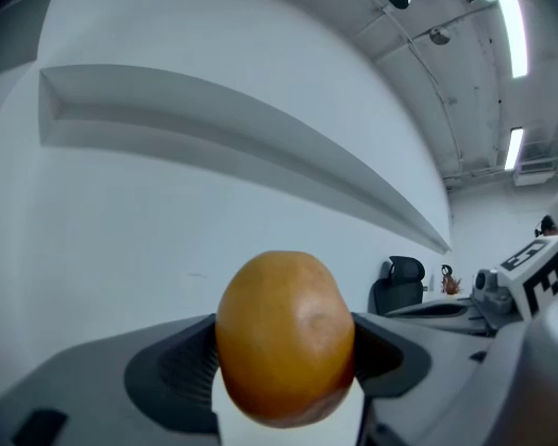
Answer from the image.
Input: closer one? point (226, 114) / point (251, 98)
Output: point (251, 98)
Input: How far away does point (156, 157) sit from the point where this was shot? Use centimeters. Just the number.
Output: 36.0
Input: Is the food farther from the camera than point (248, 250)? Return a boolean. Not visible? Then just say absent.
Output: False
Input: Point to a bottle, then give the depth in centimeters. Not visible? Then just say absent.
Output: absent
